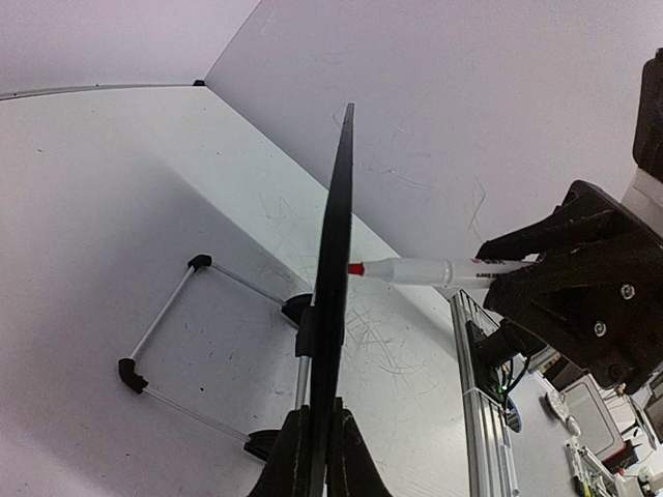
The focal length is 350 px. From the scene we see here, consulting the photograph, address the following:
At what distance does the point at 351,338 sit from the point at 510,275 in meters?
0.316

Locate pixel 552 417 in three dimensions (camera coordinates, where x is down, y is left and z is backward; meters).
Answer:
(0.429, -0.563, -0.662)

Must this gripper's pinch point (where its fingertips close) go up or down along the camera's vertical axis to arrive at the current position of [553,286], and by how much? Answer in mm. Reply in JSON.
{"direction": "up", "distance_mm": 36}

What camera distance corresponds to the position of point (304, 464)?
0.067 metres

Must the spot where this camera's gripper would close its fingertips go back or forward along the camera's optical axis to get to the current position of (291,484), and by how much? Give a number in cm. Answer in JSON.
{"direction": "back", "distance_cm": 3.4}

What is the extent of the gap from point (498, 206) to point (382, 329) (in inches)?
15.37

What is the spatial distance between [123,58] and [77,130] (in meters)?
0.201

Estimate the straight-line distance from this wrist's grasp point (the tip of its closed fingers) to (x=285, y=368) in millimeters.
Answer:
224

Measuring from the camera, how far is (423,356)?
48.5 centimetres

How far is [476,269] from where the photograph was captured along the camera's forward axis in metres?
0.109

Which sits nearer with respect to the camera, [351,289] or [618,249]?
[618,249]

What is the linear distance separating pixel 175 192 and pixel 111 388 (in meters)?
0.244

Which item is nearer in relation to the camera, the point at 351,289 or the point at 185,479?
the point at 185,479

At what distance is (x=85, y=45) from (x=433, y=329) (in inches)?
27.48

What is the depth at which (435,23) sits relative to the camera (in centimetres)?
56.5

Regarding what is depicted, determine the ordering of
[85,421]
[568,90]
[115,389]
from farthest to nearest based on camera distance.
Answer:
[568,90], [115,389], [85,421]

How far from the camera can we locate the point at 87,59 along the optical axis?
0.373 meters

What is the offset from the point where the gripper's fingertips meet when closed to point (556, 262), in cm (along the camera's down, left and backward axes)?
(-4.5, -8.3, -1.3)

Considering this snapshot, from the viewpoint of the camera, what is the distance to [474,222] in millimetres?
682

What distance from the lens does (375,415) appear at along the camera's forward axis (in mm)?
333

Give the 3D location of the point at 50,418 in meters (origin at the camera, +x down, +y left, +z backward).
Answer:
(0.102, 0.158, -0.144)

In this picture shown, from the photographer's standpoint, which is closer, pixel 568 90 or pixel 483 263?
pixel 483 263

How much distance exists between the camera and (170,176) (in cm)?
38.8

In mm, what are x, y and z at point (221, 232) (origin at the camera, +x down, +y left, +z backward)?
(-11, 113, -382)

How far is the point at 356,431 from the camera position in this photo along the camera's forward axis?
3.10 inches

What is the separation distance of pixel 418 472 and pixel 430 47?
0.683 metres

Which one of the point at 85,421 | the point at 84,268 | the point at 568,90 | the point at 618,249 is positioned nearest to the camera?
the point at 618,249
